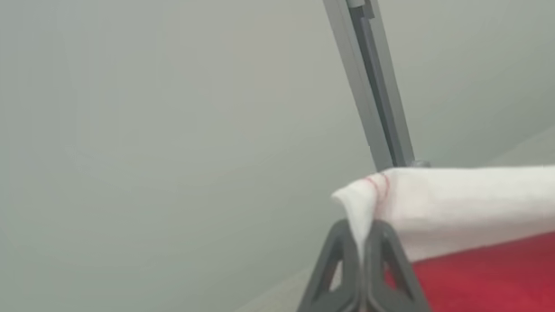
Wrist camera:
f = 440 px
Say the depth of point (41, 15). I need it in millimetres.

490 mm

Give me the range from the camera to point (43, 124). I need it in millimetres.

523 mm

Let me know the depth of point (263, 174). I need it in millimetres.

610 mm

